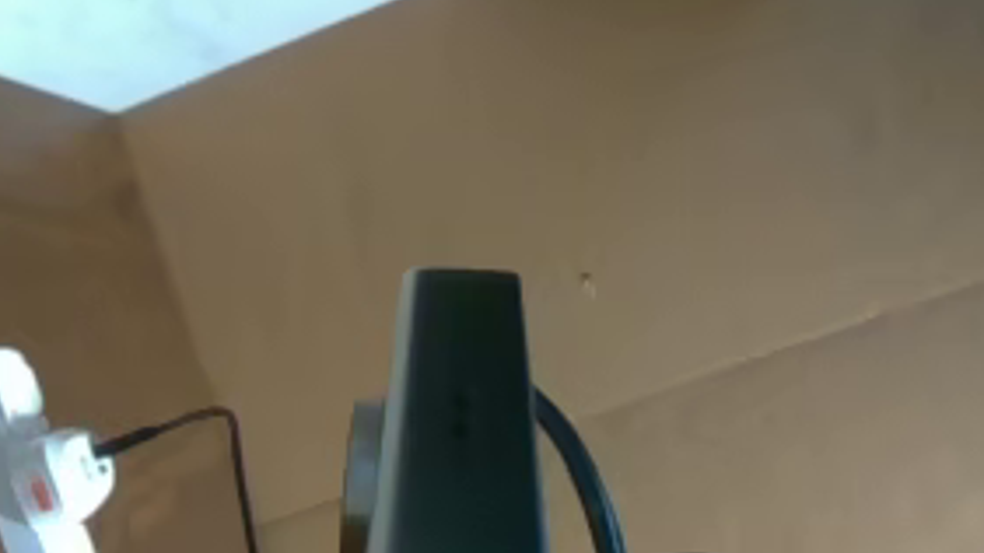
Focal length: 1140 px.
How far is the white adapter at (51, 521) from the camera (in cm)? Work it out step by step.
True span: about 6.1 cm
Opposite edges: (0, 541), (104, 501)
Span in the image = sqrt((104 - 0)^2 + (541 - 501)^2) = 111 px
Distance from the camera = focal length * true span / span in the image = 1140 * 6.1 / 111 = 62.6 cm
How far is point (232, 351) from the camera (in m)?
1.059
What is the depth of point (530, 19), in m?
1.004
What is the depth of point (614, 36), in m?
0.993
